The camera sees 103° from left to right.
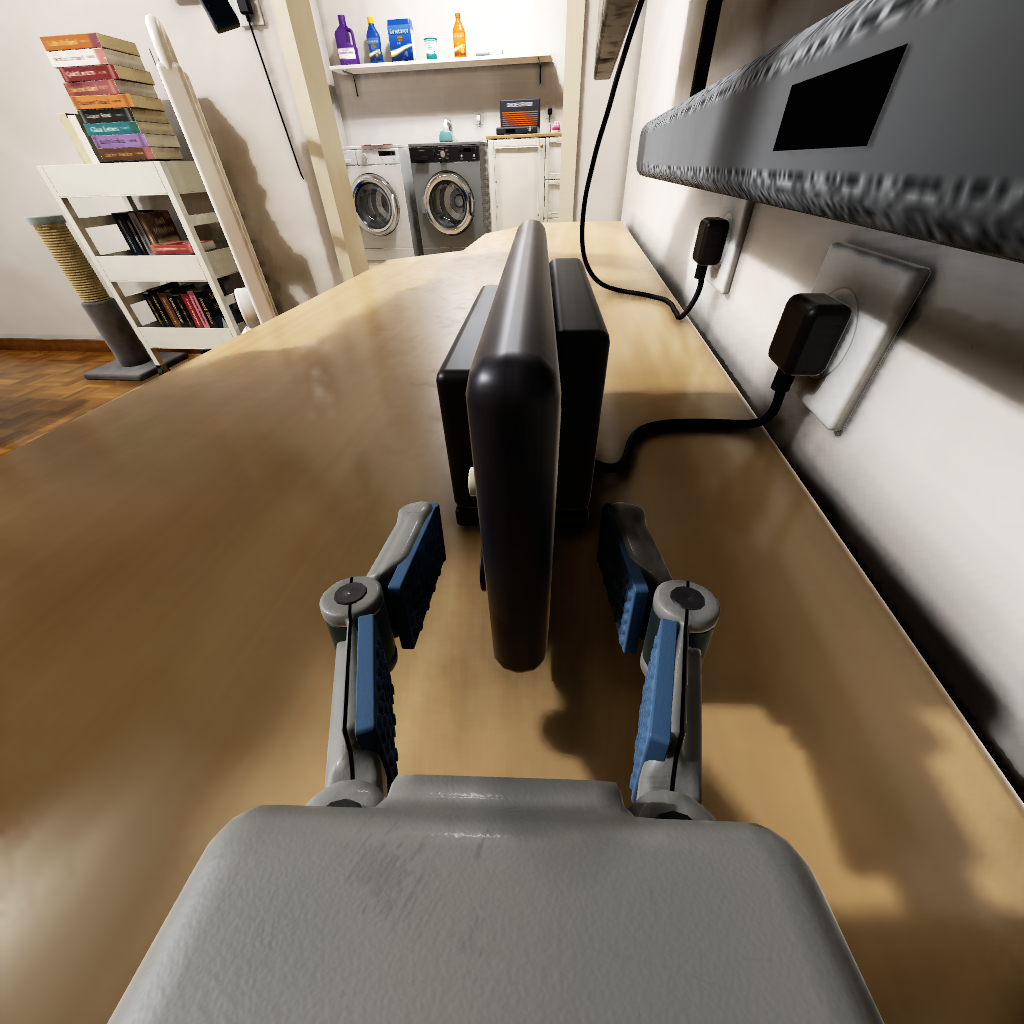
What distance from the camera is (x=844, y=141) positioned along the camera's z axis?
11.6 centimetres

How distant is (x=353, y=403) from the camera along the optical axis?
0.338 metres

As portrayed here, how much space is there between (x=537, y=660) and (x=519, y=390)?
0.307ft

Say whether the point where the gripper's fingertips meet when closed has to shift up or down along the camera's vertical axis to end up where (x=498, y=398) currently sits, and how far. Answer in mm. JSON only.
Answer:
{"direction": "up", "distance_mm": 34}

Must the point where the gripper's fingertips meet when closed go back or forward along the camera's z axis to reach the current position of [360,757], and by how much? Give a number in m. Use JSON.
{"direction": "back", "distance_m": 0.062}

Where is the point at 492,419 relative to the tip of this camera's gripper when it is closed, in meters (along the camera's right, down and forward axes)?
(-0.006, -0.030, -0.060)

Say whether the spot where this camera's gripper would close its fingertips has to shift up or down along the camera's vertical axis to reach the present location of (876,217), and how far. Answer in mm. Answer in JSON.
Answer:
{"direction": "up", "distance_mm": 92}

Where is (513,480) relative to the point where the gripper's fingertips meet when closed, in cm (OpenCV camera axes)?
(-0.2, -2.0, -5.2)

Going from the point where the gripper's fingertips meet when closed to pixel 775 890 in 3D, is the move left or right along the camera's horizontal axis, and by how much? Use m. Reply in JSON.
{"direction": "right", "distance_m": 0.025}

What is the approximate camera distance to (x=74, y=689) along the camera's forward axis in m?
0.155

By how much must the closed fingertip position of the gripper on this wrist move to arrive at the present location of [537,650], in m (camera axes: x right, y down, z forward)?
(0.006, 0.031, -0.006)

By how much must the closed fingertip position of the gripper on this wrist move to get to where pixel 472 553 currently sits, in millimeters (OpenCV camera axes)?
(-22, 8, 68)

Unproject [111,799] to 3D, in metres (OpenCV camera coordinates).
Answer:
(-0.126, 0.090, 0.127)

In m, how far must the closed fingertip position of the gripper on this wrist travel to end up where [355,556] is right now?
0.107

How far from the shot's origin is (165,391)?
36.7 centimetres

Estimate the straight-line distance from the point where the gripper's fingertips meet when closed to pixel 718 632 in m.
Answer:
0.095

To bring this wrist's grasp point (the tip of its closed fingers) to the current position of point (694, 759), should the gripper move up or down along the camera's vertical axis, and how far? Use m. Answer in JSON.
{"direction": "down", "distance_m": 0.031}

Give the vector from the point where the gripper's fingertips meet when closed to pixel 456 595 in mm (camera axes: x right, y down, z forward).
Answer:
(-28, 25, 48)

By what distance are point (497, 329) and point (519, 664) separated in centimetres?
10.0
